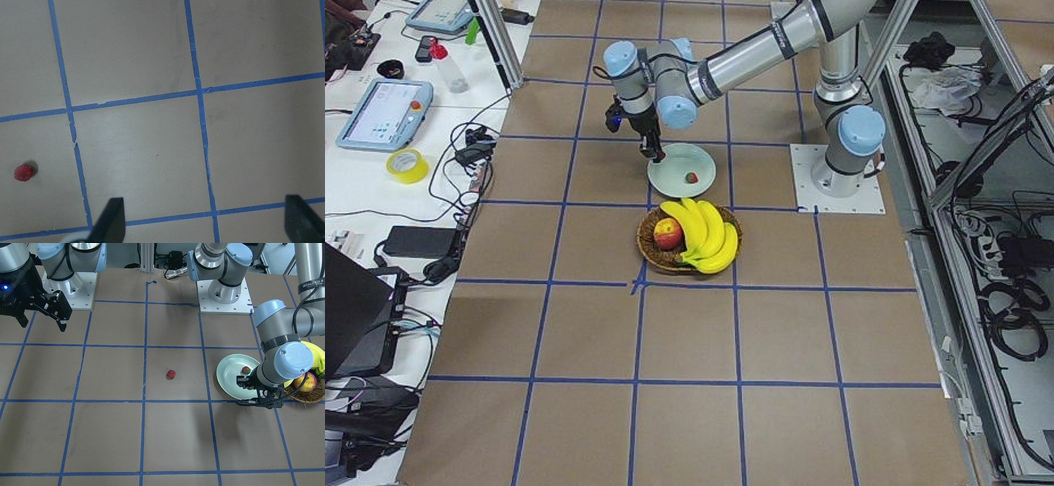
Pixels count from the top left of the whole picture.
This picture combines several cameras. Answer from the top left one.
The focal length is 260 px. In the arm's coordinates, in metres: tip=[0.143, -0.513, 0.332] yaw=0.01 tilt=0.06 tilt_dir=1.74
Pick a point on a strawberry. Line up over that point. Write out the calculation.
Strawberry: at (23, 172)
Spot straight below the gripper: (192, 130)
Offset right in the image ~ -0.311 m
Offset up in the image ~ -0.069 m
Image right, in the arm's axes = (cos(yaw), sin(yaw)) = (cos(0.01), sin(0.01)) = (1.000, 0.010)
Image up, in the arm's axes = (-sin(yaw), cos(yaw)) = (-0.010, 1.000)
Move = offset right * image right + offset up * image up = -0.311 * (1.000, 0.010) + (-0.069) * (-0.010, 1.000) = (-0.310, -0.072) m
New position = tip + move = (0.143, -0.513) + (-0.310, -0.072) = (-0.167, -0.585) m
Length of the move = sqrt((-0.310)**2 + (-0.072)**2) = 0.318 m
Already lined up (within 0.02 m)? 0.318 >= 0.02, so no
